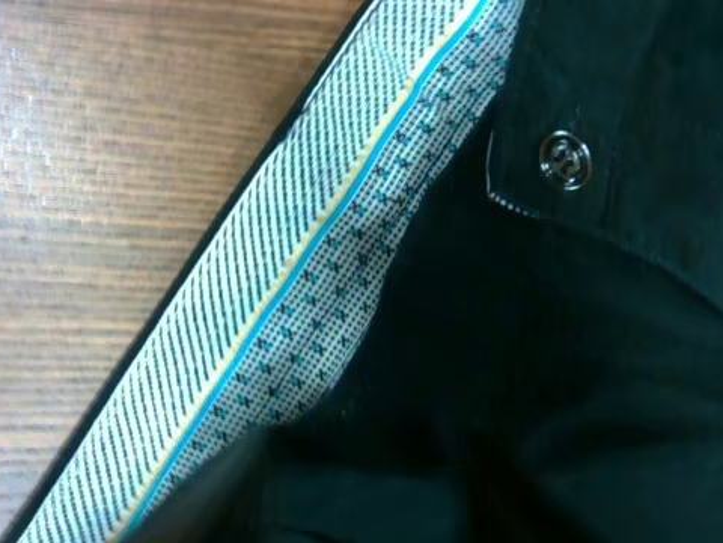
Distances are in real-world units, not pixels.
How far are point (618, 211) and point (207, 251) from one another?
0.112 meters

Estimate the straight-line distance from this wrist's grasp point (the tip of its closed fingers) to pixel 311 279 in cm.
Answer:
4.4

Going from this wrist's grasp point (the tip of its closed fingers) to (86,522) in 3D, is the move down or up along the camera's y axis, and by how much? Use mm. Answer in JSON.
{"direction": "down", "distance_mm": 26}

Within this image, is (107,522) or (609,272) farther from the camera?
(609,272)

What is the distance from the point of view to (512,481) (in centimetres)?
6.8

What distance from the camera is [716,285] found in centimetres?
14.9

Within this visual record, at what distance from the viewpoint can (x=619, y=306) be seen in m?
0.142

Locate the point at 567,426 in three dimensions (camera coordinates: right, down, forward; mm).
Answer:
(62, 46, 145)

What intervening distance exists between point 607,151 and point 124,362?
0.137 m

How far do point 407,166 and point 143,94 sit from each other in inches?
2.45

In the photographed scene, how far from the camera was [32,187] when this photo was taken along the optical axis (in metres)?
0.105

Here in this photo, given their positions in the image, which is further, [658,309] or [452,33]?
[658,309]

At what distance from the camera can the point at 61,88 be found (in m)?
0.103

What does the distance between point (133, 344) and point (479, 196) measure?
0.306ft

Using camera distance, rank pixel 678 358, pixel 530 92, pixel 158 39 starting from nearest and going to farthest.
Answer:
pixel 158 39, pixel 530 92, pixel 678 358

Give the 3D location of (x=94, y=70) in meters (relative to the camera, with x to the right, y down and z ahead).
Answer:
(-0.057, -0.043, 0.104)

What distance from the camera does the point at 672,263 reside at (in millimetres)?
144

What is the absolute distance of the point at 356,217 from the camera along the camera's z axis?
0.122m

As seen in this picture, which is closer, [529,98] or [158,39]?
[158,39]

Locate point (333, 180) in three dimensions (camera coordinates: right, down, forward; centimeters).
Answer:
(-0.7, -2.2, 11.8)

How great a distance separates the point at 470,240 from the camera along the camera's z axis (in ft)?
0.427

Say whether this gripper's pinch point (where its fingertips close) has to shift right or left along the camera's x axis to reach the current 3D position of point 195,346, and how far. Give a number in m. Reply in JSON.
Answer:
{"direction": "left", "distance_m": 0.041}

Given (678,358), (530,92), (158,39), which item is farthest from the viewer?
(678,358)

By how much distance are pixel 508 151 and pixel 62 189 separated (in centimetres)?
10.6

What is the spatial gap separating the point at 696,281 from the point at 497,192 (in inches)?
2.88

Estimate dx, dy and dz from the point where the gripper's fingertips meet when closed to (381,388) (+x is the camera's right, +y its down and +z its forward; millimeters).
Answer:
(4, -3, 35)

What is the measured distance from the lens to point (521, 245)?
133mm
